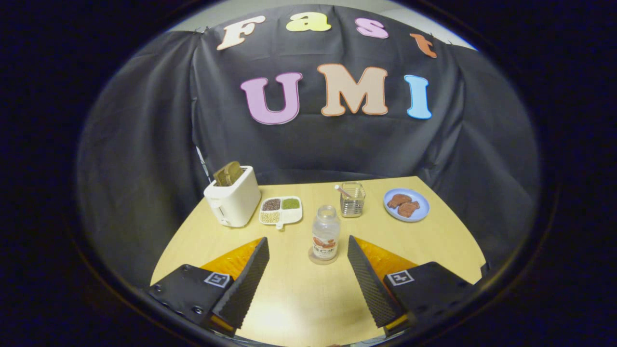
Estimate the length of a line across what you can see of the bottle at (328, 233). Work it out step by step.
Real size ≈ 5.7 cm
Edge pixels: (311, 231), (339, 235)
Size in the image = √((339 − 311)² + (235 − 231)²) = 28 px
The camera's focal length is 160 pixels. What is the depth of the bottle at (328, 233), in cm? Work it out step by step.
Depth = focal length × real size ÷ size in the image = 160 × 5.7 ÷ 28 = 32.6 cm
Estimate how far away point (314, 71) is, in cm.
55.5
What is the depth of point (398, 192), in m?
0.608
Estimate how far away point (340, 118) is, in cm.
69.3
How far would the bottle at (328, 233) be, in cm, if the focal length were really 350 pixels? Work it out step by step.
Depth = focal length × real size ÷ size in the image = 350 × 5.7 ÷ 28 = 71.2 cm
